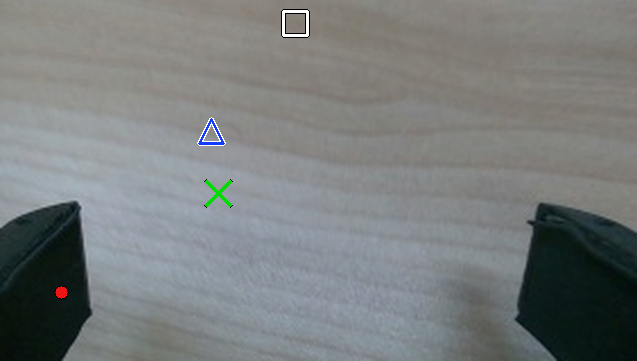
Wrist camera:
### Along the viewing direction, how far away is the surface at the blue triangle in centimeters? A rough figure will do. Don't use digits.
Thirteen centimetres

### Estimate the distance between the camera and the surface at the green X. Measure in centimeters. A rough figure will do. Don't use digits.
Twelve centimetres

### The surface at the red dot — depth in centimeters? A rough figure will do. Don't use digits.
Seven centimetres

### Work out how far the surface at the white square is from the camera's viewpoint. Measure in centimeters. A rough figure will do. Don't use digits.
Fifteen centimetres

